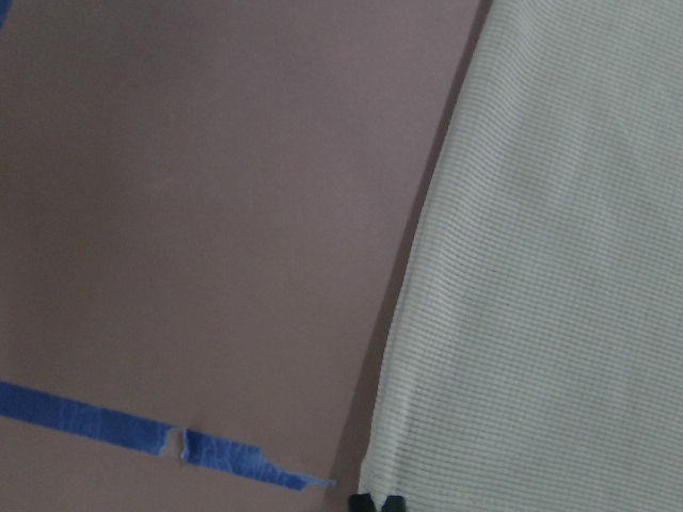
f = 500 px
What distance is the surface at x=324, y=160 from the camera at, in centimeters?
Approximately 16 centimeters.
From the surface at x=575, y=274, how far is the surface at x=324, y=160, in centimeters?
~10 centimeters
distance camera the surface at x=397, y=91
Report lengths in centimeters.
The depth is 17 centimeters.
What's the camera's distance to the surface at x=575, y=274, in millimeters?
Maybe 173 millimeters.
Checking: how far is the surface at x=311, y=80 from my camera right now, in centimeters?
I'd say 16 centimeters.
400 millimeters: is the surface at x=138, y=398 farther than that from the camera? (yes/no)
No
